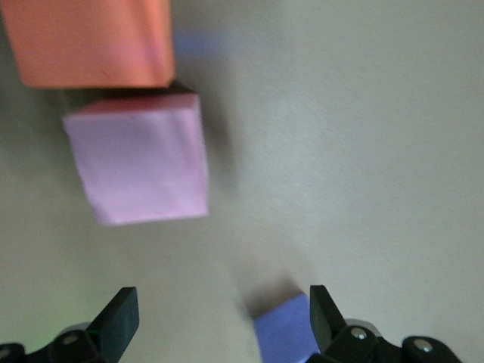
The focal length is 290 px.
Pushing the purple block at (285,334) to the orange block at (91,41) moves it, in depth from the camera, closer
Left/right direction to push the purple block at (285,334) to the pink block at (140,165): left.
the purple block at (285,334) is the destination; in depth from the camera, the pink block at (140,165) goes farther
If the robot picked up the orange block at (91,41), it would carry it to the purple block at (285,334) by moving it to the right in the frame.
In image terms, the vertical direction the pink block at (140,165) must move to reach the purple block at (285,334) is down.
